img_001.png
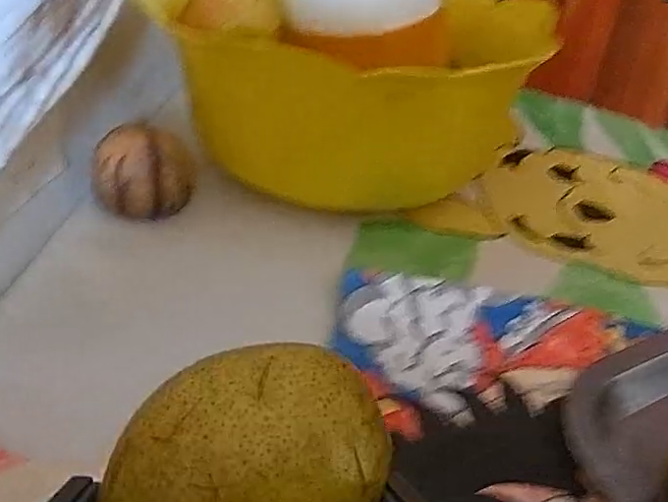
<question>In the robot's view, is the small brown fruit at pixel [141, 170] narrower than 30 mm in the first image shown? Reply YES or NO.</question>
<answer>NO</answer>
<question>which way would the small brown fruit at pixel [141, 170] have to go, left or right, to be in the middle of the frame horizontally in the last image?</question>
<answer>right</answer>
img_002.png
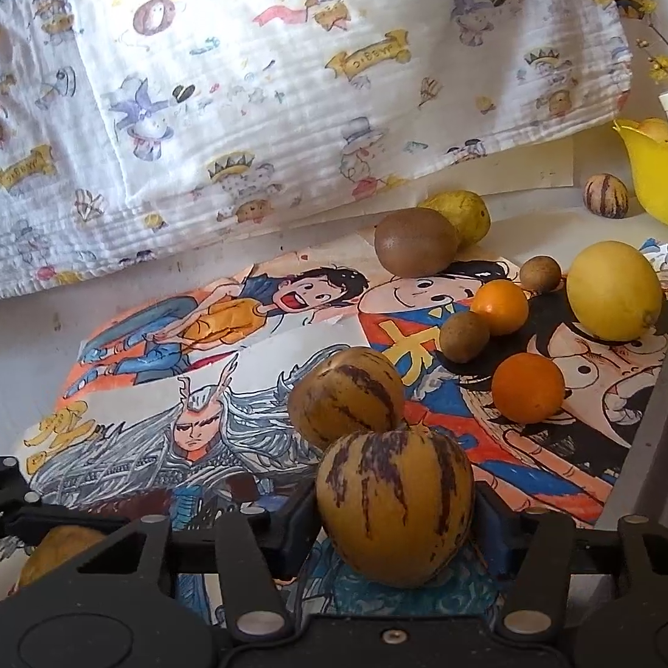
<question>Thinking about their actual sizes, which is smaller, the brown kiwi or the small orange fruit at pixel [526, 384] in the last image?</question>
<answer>the small orange fruit</answer>
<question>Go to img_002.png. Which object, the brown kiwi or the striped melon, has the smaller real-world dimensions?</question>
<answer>the striped melon</answer>
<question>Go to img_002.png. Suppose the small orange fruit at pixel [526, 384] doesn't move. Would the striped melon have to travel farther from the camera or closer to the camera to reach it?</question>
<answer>farther</answer>
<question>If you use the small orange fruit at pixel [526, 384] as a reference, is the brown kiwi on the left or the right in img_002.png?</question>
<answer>left</answer>
